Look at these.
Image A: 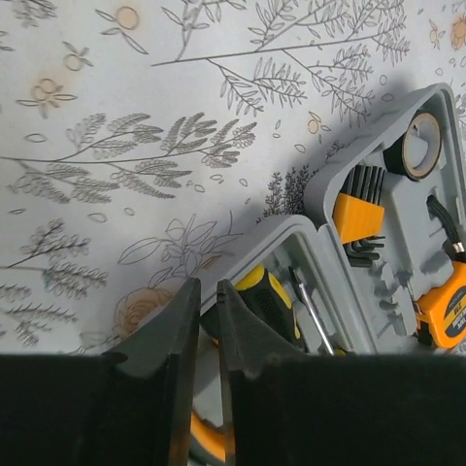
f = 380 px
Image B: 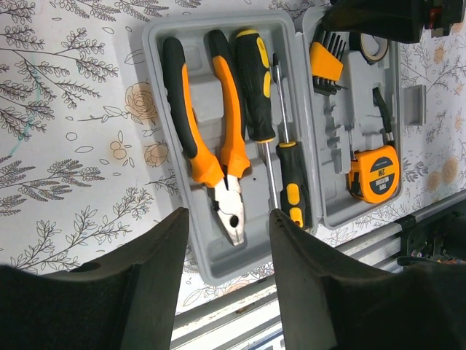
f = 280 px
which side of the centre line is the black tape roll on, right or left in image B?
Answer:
Right.
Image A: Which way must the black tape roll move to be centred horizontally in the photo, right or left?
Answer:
Left.
